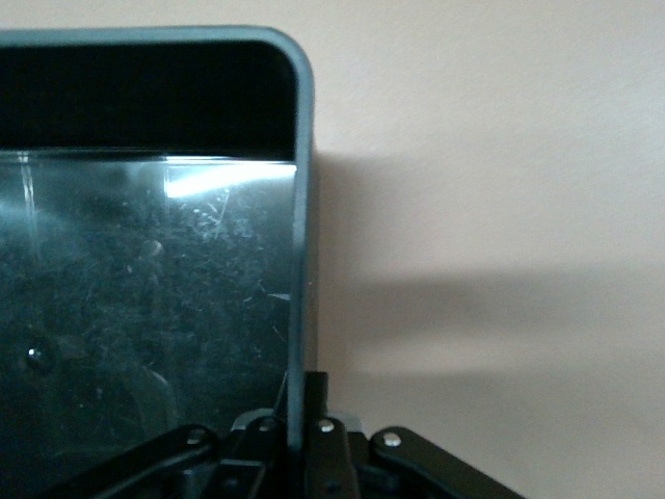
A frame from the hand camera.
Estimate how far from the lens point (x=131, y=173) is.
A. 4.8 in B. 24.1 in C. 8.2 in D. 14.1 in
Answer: C
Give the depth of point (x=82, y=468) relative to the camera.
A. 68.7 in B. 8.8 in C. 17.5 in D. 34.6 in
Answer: B
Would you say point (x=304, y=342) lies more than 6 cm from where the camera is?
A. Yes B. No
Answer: A
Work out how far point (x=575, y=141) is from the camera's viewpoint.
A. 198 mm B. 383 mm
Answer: A
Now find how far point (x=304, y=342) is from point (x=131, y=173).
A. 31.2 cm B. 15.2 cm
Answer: B
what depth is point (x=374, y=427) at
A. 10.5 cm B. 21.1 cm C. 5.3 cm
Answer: B
